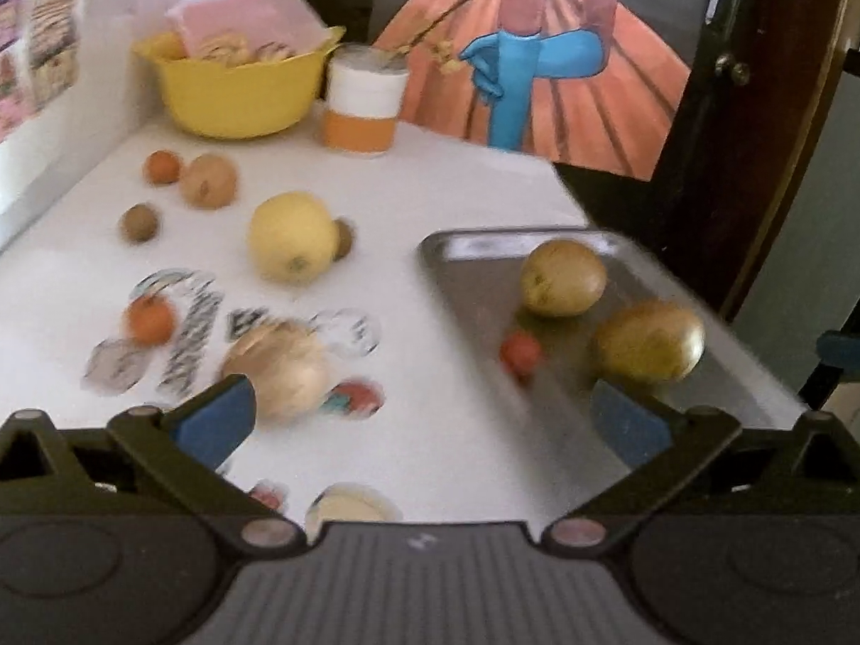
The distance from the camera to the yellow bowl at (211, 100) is 450 mm.
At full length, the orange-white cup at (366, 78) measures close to 110 mm.
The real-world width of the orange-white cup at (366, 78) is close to 77 mm.
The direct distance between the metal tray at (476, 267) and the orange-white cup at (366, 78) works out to 226 mm.
